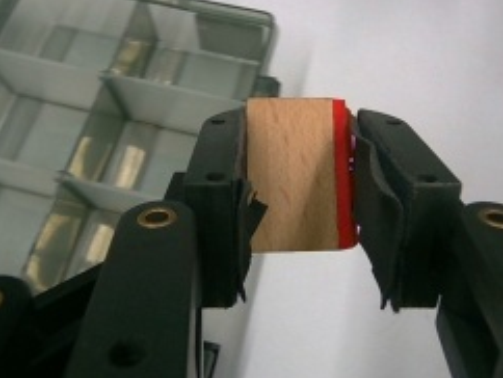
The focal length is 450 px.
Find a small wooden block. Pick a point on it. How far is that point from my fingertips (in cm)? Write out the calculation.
Where the fingertips would meet: pixel (311, 192), depth ≈ 11.2 cm
Small wooden block: pixel (298, 146), depth ≈ 9.4 cm
Ahead = object depth − fingertip depth = 9.4 − 11.2 = -1.8 cm
Right of the fingertips ≈ -0.4 cm
Down from the fingertips ≈ -1.1 cm
Total distance = √(ahead² + right² + down²) = √((-1.8)² + (-0.4)² + (-1.1)²) = 2.1 cm
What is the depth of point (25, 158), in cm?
21.9
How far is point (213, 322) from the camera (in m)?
0.194
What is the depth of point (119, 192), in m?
0.174
